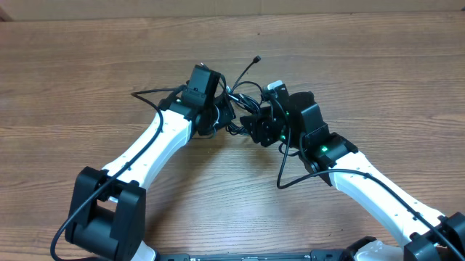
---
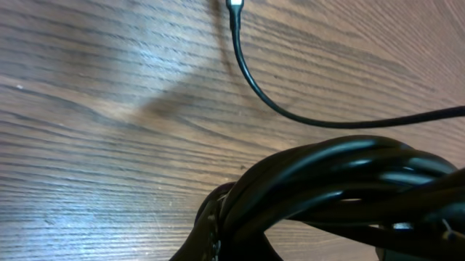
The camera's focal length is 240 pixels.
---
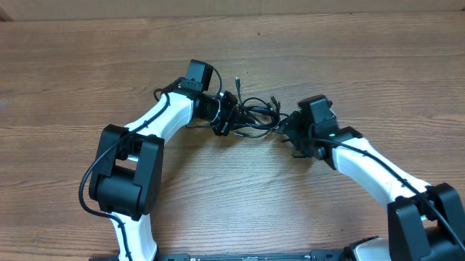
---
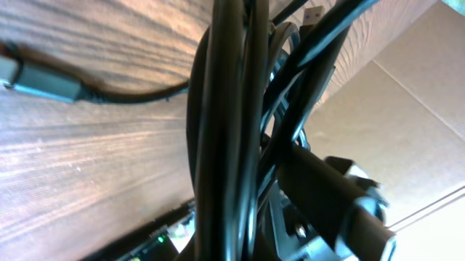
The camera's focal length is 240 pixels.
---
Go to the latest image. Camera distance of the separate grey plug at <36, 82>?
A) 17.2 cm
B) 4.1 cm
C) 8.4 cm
C) 8.4 cm
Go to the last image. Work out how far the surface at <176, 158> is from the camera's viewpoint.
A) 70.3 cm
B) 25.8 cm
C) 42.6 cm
B) 25.8 cm
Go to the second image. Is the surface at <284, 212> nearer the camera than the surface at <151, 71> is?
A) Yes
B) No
A) Yes
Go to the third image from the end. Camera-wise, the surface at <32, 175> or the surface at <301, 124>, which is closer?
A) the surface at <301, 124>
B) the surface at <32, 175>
B) the surface at <32, 175>
